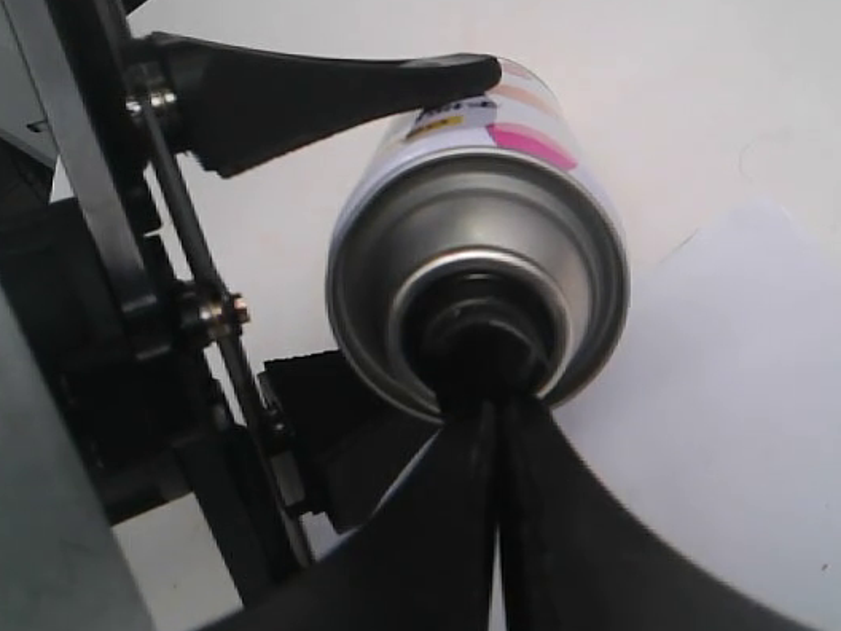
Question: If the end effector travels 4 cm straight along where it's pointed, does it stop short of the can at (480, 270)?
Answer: No.

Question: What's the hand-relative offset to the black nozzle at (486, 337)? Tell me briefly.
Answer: The black nozzle at (486, 337) is 0.2 cm to the left, 1.9 cm up and 1.7 cm forward.

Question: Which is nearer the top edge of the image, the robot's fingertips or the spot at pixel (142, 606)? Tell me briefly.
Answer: The robot's fingertips are nearer the top of the image than the spot at pixel (142, 606).

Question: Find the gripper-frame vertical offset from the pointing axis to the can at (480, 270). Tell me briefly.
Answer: The can at (480, 270) is 2.7 cm up.

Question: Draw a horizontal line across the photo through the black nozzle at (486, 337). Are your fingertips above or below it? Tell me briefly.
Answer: The fingertips appear below the black nozzle at (486, 337) in the photo.

